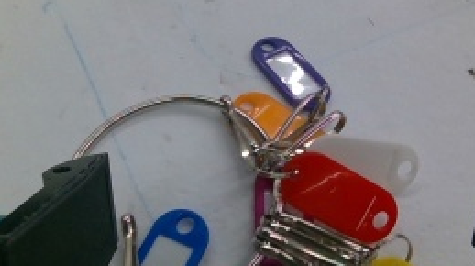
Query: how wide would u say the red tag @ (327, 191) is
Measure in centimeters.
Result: 2.1 centimeters.
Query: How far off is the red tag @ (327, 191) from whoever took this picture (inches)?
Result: 5.6 inches.
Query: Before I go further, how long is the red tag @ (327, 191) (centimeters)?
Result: 4.5 centimeters.
